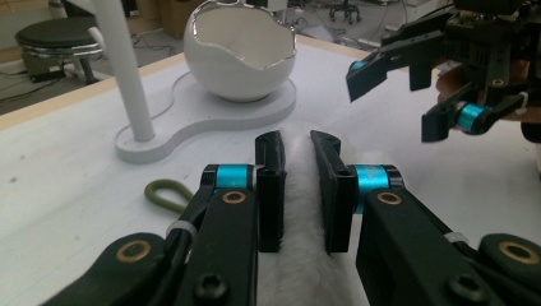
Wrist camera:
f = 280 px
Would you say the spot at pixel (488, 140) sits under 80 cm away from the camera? Yes.
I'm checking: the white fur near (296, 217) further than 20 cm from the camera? No.
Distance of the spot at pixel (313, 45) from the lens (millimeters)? 583 mm.
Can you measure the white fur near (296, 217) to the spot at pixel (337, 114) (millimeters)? 294 mm.
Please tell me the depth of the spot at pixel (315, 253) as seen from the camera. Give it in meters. 0.089 m.
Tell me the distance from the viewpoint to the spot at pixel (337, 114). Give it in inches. 14.5 in.
